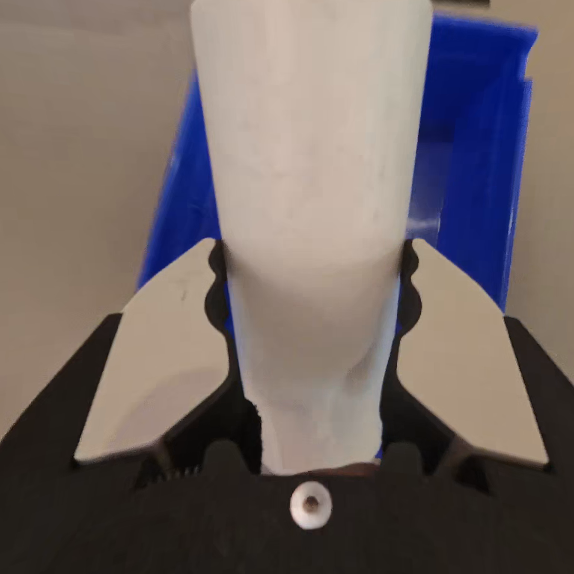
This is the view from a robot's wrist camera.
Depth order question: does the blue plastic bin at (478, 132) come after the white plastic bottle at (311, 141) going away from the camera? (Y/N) Y
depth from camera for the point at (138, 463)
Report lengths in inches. About 2.5 in
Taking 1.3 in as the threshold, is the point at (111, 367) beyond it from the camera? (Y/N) Y
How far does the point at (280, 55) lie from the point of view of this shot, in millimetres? About 74 mm
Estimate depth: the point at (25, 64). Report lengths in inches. About 13.9 in
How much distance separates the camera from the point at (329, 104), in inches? About 3.1 in
